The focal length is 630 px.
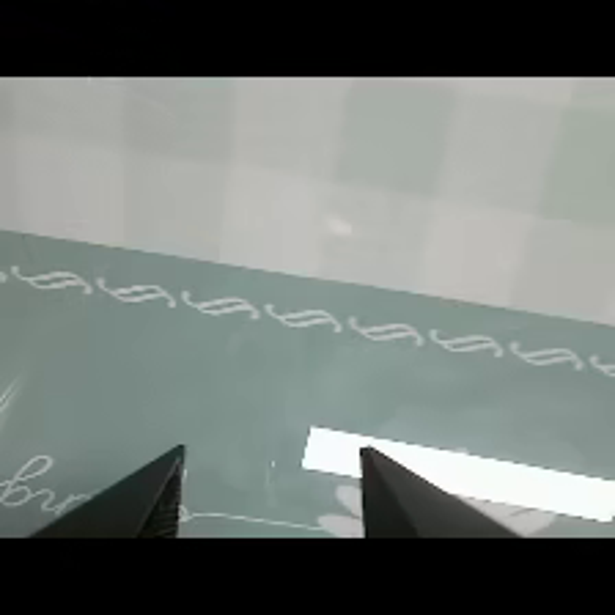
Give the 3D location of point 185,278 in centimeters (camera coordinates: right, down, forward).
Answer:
(-3.4, -2.7, 26.2)

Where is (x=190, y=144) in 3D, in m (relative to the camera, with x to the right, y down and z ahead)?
(-0.029, -0.075, 0.238)

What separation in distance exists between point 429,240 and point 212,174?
3.53 inches

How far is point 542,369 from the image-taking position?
27.7 centimetres

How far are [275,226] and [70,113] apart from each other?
0.088 m

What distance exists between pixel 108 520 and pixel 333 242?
153mm

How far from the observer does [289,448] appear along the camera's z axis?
0.979ft

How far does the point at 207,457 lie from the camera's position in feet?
0.990

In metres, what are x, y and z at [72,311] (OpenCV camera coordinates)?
(-0.083, -0.013, 0.270)

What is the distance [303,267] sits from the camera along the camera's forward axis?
0.258 m

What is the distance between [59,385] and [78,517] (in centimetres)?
15.6

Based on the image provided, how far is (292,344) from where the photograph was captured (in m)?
0.274

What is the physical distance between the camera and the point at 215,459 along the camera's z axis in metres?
0.302

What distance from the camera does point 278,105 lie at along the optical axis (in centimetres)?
23.1

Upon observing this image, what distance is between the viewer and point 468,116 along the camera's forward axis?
23.2cm

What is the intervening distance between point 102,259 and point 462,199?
146mm

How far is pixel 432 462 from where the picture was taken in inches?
11.80

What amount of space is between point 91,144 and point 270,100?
0.228ft
